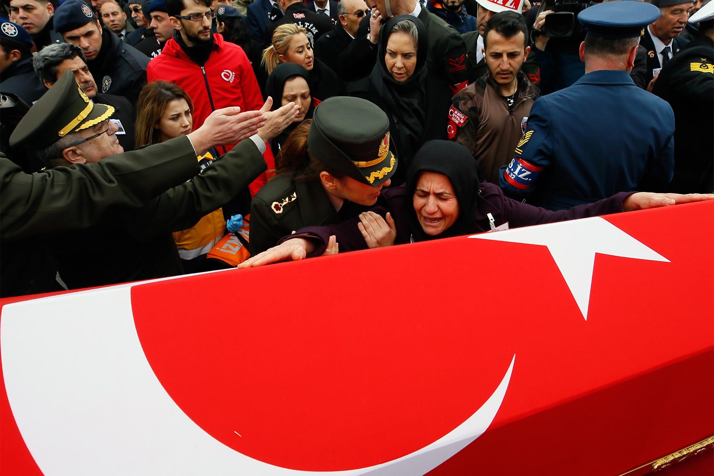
The officer's cap with gold braid seen at x=58, y=115 is how far from the camera?
The camera is 1.80 meters from the officer's cap with gold braid seen at x=58, y=115.
Is point x=272, y=328 in front of the eyeglasses seen at x=94, y=135, as seen from the camera? True or false?
true
Next, the distance between the eyeglasses seen at x=94, y=135 and the maroon jacket seen at x=481, y=222.
Around 1.09 meters, point to point.
Which is closer to where the photo was taken from, the maroon jacket seen at x=481, y=222 or the man with beard seen at x=495, y=97?
Closer: the maroon jacket
Out of point x=193, y=321 and the crying woman in black headscarf seen at x=442, y=208, which one is the farther away?
Farther: the crying woman in black headscarf seen at x=442, y=208
Tell me the distance from the viewpoint to point x=167, y=371.
1.32 meters from the camera.
